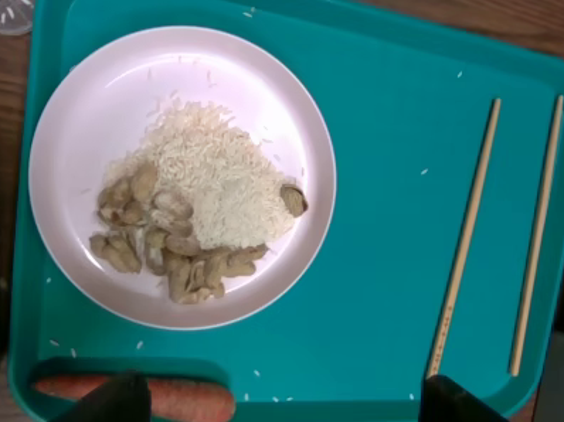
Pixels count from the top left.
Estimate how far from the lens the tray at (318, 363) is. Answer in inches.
13.7 in
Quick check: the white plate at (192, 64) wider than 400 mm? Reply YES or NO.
NO
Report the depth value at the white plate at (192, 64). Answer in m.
0.285 m
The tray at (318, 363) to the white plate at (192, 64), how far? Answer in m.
0.228 m
